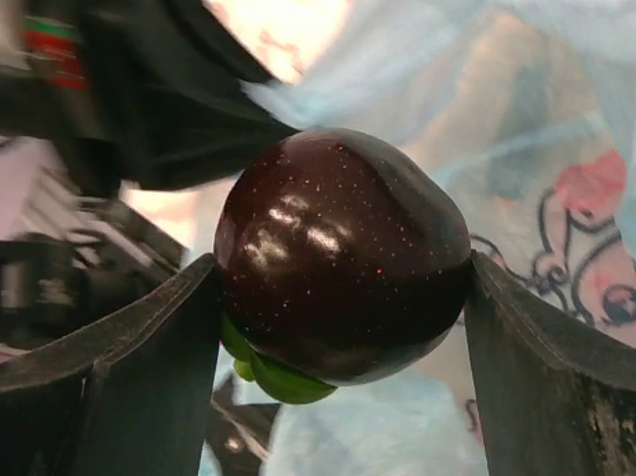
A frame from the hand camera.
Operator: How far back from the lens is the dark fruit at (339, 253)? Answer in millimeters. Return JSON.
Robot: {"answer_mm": 114}
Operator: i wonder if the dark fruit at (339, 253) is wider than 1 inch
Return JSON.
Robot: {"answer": true}
